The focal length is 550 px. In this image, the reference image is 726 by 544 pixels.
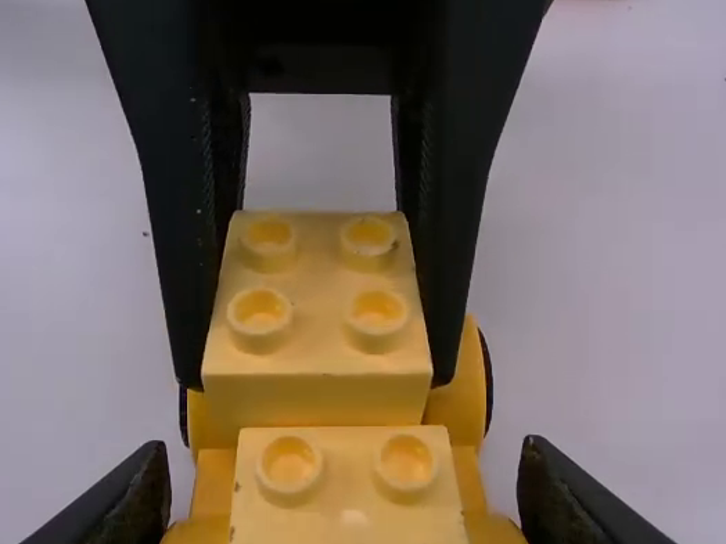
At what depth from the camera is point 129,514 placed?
0.070m

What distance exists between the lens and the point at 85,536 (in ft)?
0.196

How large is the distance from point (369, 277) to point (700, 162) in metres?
0.192

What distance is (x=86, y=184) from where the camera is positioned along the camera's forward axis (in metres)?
0.182

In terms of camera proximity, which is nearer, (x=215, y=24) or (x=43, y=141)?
(x=215, y=24)

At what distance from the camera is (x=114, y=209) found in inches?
6.86

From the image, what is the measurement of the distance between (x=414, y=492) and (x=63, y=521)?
0.043 metres

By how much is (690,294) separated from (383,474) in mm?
134

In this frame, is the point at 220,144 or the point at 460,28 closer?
the point at 460,28

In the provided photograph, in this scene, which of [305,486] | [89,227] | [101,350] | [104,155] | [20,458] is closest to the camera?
[305,486]

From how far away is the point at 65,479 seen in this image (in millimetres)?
111

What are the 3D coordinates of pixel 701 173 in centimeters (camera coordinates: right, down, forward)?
(13.1, -3.8, 21.3)

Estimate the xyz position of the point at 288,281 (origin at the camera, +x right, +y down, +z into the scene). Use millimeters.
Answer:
(-12, 2, 86)

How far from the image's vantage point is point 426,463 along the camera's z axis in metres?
0.075

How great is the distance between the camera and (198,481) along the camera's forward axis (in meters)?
0.079

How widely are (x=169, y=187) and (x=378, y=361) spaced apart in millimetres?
38

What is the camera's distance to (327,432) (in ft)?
0.254

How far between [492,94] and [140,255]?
0.121 metres

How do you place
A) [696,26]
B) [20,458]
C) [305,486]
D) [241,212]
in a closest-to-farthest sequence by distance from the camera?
1. [305,486]
2. [241,212]
3. [20,458]
4. [696,26]

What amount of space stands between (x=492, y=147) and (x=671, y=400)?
0.315 ft

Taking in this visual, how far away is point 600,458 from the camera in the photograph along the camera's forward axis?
0.123 meters

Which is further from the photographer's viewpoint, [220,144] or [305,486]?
[220,144]

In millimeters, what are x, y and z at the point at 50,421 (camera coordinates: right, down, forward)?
(-71, 34, 120)
